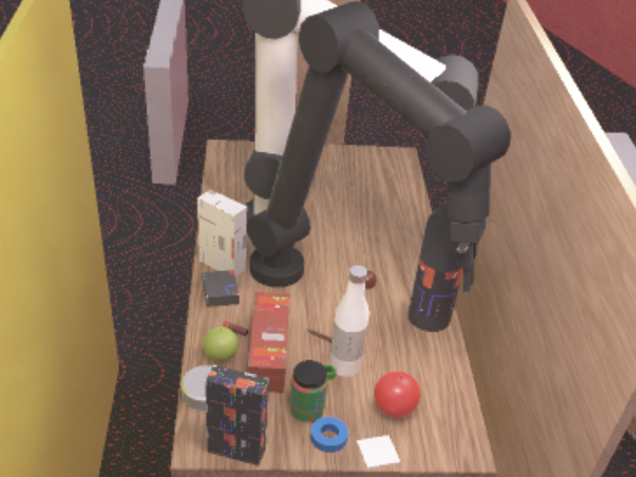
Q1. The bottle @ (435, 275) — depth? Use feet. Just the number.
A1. 5.0

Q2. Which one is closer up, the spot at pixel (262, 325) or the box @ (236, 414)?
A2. box @ (236, 414)

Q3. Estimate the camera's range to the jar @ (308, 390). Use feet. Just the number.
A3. 4.4

